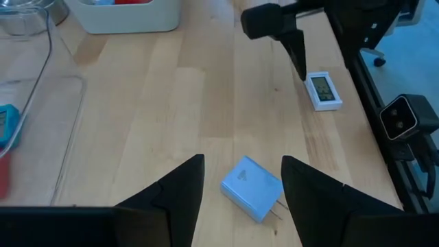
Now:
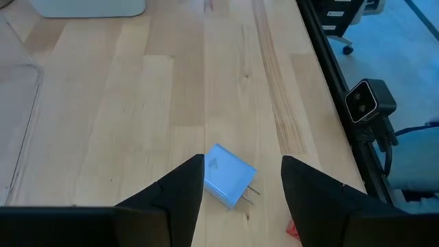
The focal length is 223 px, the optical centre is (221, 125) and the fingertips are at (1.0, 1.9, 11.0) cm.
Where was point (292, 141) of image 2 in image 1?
[322, 156]
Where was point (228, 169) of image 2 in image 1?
[257, 181]
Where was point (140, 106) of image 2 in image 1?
[172, 117]
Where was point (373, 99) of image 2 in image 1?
[412, 116]
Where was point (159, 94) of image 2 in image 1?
[189, 105]
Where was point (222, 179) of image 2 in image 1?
[251, 191]
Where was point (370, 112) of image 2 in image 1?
[408, 129]
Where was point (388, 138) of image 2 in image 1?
[431, 157]
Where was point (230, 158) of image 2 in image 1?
[259, 171]
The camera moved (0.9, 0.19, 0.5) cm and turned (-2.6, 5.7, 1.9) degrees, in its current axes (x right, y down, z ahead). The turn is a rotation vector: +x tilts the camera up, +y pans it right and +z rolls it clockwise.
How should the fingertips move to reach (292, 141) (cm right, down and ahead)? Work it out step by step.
In image 1: (322, 156)
Lens distortion: small
Corrected for the turn = (322, 156) rotated by (2.6, -5.7, -1.9) degrees = (297, 142)
Parallax in x = 297 − 292 = 5 px, too small to triangulate
Estimated depth ≈ 28.7 cm
Right of the camera = (x − centre x) × depth ÷ focal length = (292 − 221) × 28.7 ÷ 223 = 9.1 cm
Down from the camera = (y − centre y) × depth ÷ focal length = (141 − 125) × 28.7 ÷ 223 = 2.1 cm
Offset = (right, down, depth) − fingertips = (9.1, 2.1, 28.7) − (1.0, 1.9, 11.0) = (8.1, 0.2, 17.7) cm
Would the fingertips close on that exact spot? no
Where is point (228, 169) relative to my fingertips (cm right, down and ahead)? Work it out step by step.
In image 1: (257, 181)
Lens distortion: small
Corrected for the turn = (257, 181) rotated by (2.6, -5.7, -1.9) degrees = (236, 169)
Parallax in x = 236 − 228 = 8 px, too small to triangulate
Estimated depth ≈ 23.4 cm
Right of the camera = (x − centre x) × depth ÷ focal length = (228 − 221) × 23.4 ÷ 223 = 0.7 cm
Down from the camera = (y − centre y) × depth ÷ focal length = (169 − 125) × 23.4 ÷ 223 = 4.6 cm
Offset = (right, down, depth) − fingertips = (0.7, 4.6, 23.4) − (1.0, 1.9, 11.0) = (-0.3, 2.7, 12.4) cm
Would the fingertips close on that exact spot? no
